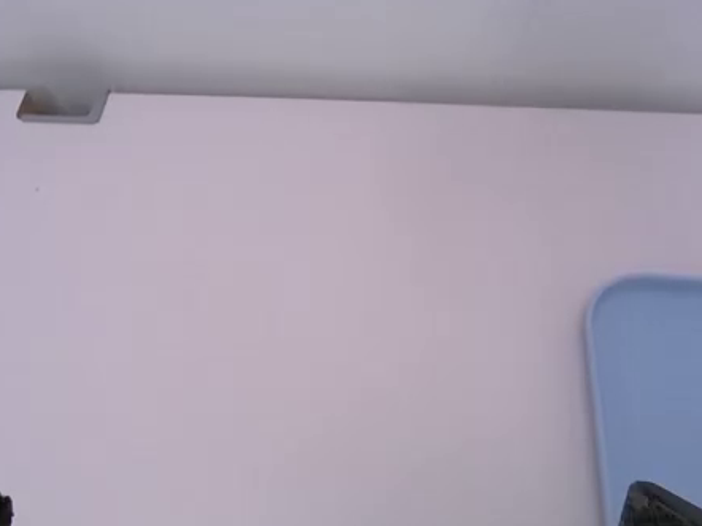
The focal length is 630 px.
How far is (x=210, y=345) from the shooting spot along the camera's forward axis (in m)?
0.35

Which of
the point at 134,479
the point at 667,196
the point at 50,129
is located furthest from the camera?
the point at 50,129

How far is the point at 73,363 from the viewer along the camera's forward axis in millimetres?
346

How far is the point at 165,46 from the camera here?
1.476 feet

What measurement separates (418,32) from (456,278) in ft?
0.57

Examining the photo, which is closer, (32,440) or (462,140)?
(32,440)

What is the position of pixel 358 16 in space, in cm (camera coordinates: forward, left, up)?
(42.1, -0.4, 16.3)

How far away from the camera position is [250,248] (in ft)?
1.27

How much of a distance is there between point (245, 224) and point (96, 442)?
0.16 meters

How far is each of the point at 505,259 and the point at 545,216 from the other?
0.139ft

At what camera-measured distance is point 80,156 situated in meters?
0.43

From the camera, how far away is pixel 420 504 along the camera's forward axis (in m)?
0.31

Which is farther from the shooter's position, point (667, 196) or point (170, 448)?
point (667, 196)

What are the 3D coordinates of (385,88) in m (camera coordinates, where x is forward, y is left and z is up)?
(0.471, -0.025, 0.129)

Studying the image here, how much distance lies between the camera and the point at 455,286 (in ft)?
1.23

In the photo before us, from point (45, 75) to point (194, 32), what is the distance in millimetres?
135

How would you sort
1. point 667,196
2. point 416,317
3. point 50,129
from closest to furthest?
point 416,317, point 667,196, point 50,129

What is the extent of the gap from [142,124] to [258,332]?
7.41 inches

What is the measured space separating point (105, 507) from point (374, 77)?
1.102 feet

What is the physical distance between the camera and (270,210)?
402 mm

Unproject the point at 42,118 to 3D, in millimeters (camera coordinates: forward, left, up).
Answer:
(443, 225, 105)

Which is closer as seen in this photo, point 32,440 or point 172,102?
point 32,440

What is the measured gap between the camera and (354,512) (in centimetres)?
30.7
